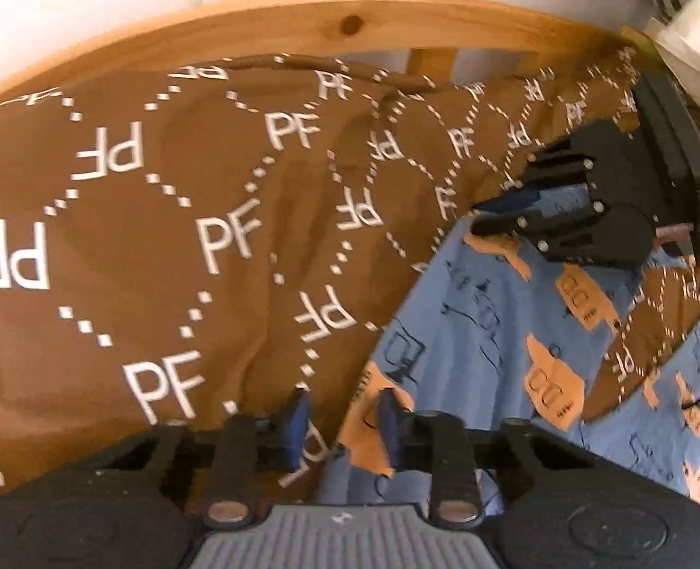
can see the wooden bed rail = Yes.
